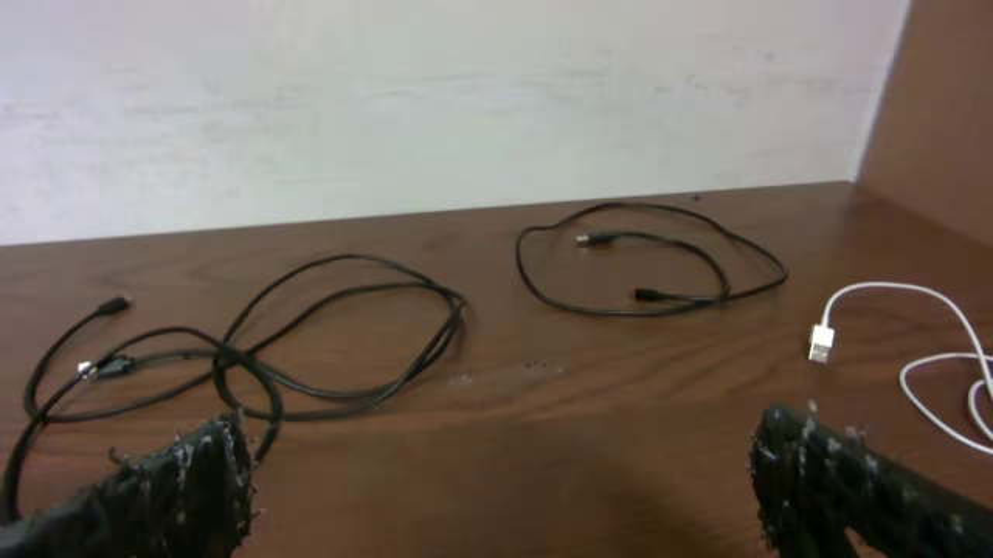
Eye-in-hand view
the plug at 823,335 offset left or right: Right 238 mm.
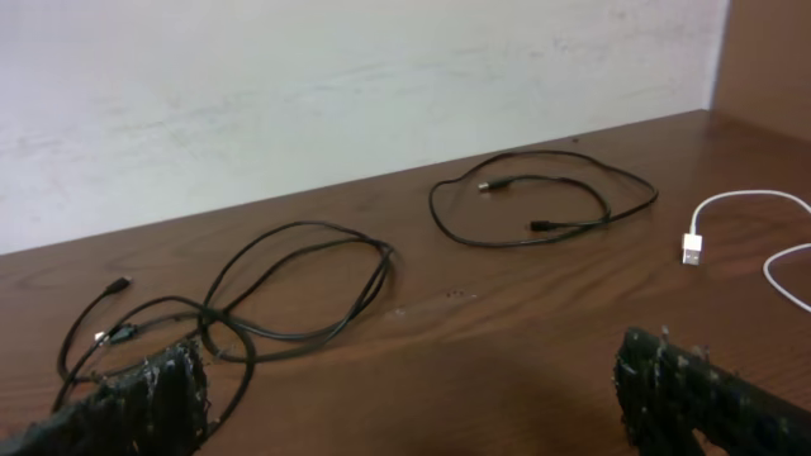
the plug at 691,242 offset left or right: Right 247 mm.
